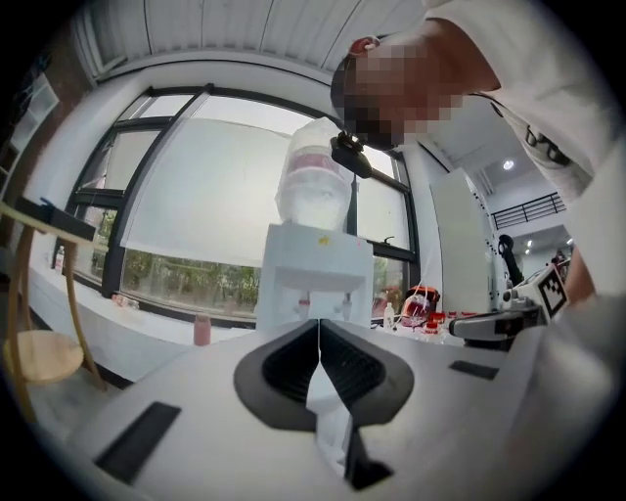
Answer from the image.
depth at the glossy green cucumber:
not found
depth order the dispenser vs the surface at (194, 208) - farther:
the surface at (194, 208)
